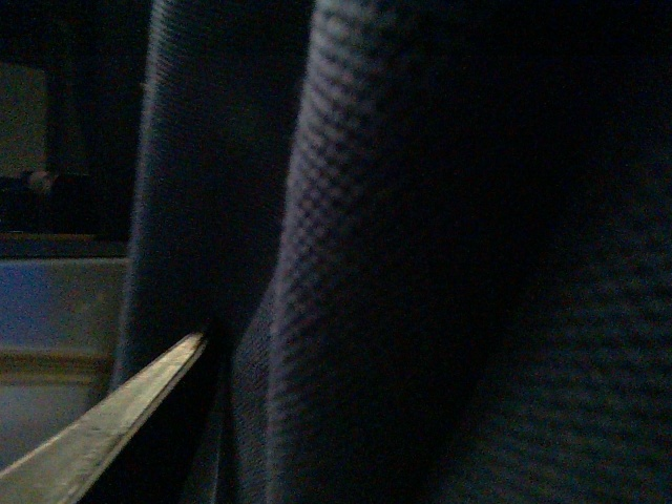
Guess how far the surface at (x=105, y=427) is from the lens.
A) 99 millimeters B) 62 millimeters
B
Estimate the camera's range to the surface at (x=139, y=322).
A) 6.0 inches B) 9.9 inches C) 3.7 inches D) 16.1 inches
C
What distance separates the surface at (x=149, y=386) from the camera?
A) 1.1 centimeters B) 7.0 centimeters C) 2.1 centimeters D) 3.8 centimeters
B
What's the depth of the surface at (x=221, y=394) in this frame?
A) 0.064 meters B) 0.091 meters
B
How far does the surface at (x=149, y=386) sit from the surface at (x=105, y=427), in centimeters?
0.9 centimeters.
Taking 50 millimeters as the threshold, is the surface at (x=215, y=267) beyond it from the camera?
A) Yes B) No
A
